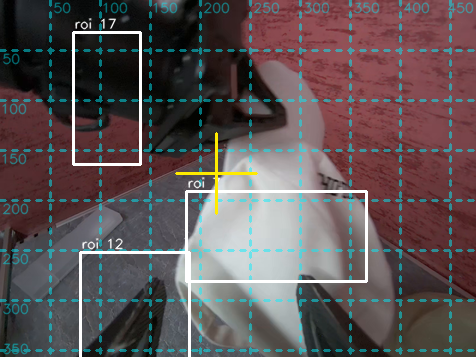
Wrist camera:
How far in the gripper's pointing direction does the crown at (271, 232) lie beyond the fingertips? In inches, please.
1.2 inches
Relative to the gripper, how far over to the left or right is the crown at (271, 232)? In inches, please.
right 1.0 inches
